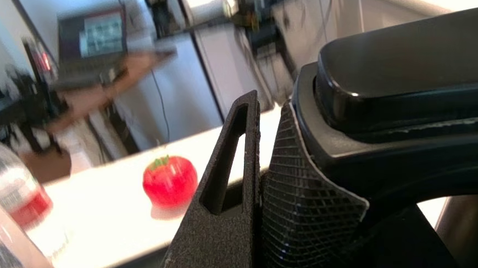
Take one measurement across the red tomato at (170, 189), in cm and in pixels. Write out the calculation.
Actual size ≈ 7.8 cm
Opposite edges: (170, 155), (170, 211)
Size in the image = 211 - 155 = 56 px
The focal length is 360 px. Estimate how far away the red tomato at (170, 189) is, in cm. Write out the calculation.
Depth = focal length · actual size / size in the image = 360 · 7.8 / 56 = 50.1 cm
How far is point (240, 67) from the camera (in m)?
1.84
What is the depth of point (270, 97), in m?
1.45
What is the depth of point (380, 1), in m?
1.17
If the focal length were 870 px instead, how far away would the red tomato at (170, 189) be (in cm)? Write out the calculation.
Depth = focal length · actual size / size in the image = 870 · 7.8 / 56 = 121.2 cm
